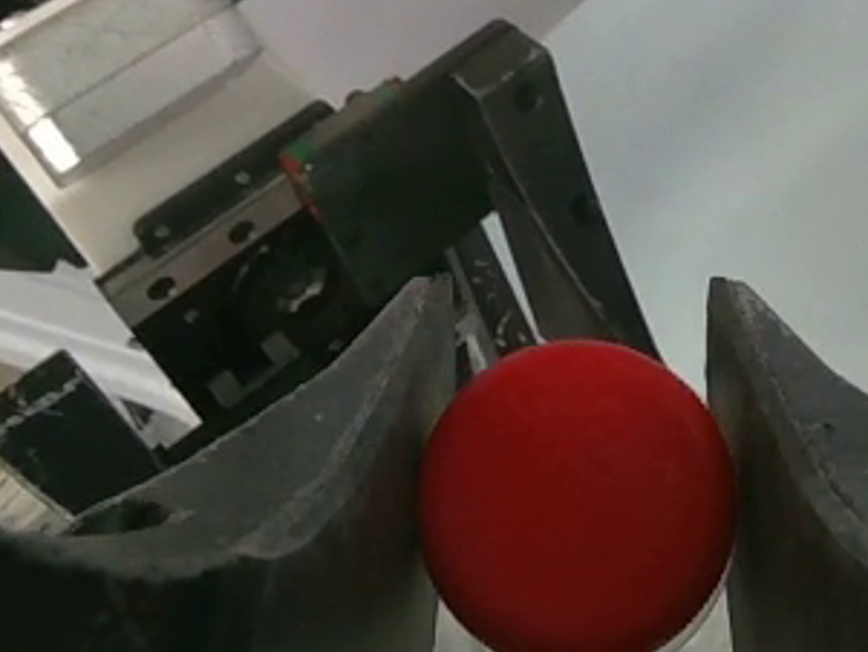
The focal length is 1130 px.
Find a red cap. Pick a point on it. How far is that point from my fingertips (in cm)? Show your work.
Where the fingertips would meet: pixel (586, 296), depth ≈ 14.9 cm
Red cap: pixel (578, 477), depth ≈ 10.4 cm
Ahead = object depth − fingertip depth = 10.4 − 14.9 = -4.5 cm
Right of the fingertips ≈ 0.0 cm
Down from the fingertips ≈ 1.2 cm
Straight-line distance = √(ahead² + right² + down²) = √((-4.5)² + 0.0² + 1.2²) = 4.7 cm
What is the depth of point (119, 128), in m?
0.203
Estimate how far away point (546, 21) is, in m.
0.891
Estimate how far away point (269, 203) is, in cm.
24.5
